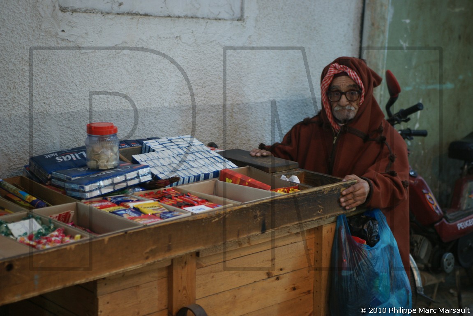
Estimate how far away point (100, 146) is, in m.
3.288
